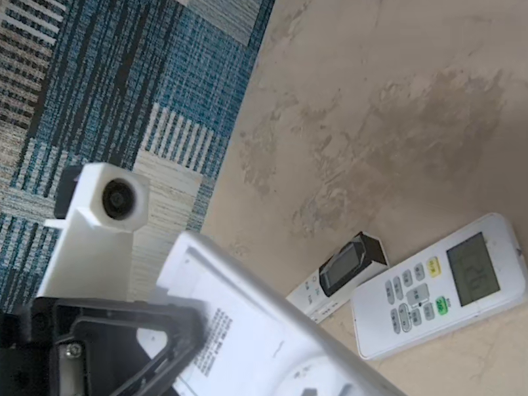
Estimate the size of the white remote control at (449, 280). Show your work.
Real span ≈ 12.9 cm
Opposite edges: (353, 318), (522, 252)
Apparent span = sqrt((522 - 353)^2 + (318 - 252)^2) = 181 px
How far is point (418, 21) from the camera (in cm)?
39.6
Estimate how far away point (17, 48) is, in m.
0.572
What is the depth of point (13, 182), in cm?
60.2
